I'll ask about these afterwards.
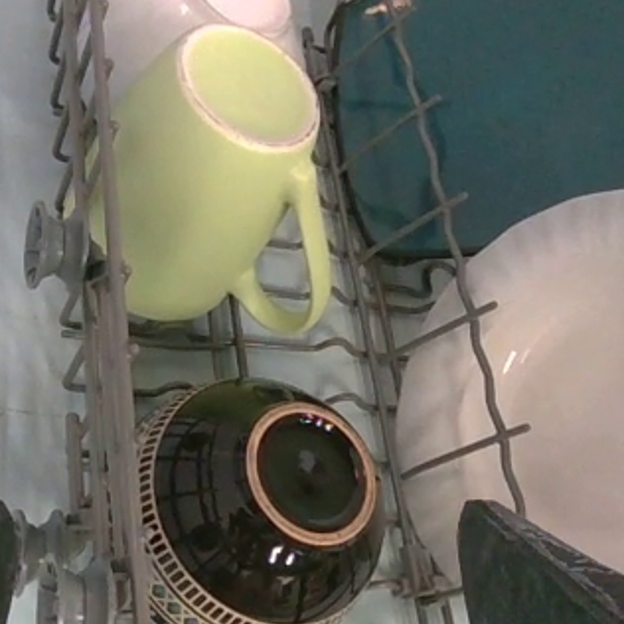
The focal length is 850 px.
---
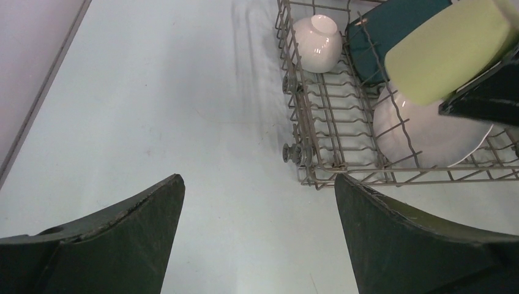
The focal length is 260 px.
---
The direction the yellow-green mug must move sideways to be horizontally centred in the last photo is left.
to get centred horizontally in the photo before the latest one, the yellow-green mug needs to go right.
